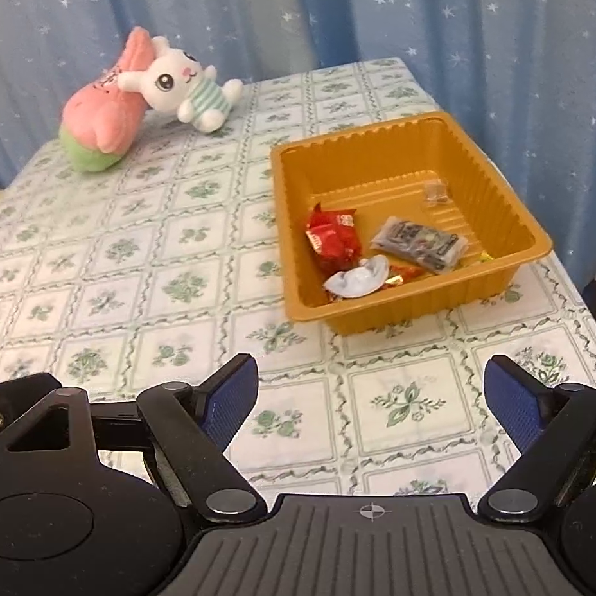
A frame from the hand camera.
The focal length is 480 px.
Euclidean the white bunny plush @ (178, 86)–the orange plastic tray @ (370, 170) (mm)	350
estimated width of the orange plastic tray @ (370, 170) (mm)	210
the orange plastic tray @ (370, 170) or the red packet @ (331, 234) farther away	orange plastic tray
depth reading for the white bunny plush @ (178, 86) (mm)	665
